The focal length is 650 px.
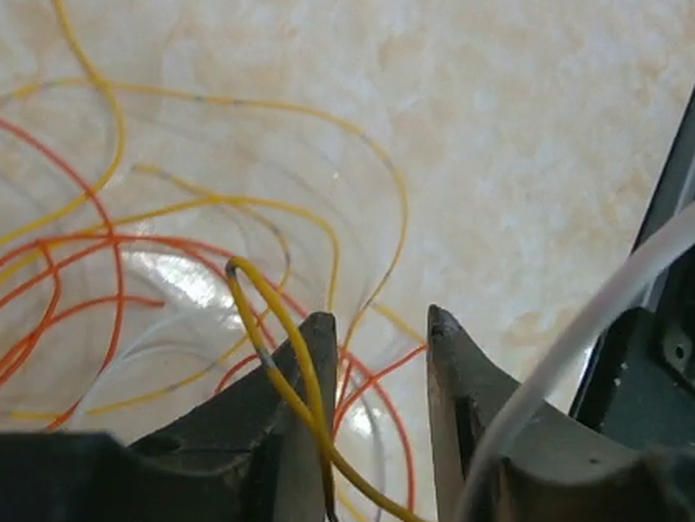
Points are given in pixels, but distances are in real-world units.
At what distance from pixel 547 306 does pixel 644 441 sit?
0.293 ft

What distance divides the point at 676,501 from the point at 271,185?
0.23 metres

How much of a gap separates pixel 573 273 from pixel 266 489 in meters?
0.29

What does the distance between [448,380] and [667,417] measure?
0.29 metres

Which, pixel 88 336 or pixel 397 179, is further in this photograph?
pixel 397 179

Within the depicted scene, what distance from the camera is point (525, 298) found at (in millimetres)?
310

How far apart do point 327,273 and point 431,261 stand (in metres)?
0.05

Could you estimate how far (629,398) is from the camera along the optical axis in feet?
1.07

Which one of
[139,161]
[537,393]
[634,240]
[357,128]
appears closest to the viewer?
[537,393]

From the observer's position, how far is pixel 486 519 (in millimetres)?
63

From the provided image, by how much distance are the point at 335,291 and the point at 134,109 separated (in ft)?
0.34

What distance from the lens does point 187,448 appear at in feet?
0.24

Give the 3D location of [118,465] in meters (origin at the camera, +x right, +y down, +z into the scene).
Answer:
(-0.014, 0.012, 0.039)

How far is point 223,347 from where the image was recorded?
234 millimetres

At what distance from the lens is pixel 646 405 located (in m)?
0.33

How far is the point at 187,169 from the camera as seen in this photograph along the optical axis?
24.2 cm

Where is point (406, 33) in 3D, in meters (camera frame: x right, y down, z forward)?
(0.029, -0.110, 0.308)

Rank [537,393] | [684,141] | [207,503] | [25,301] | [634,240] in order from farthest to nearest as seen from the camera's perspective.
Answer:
[684,141], [634,240], [25,301], [537,393], [207,503]

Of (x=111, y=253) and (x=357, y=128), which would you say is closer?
(x=111, y=253)

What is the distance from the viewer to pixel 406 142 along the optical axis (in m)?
0.29

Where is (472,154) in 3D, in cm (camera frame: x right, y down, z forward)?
(6.1, -5.2, 31.3)

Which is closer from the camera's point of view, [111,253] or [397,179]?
[111,253]

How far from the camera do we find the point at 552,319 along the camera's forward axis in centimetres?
31.5
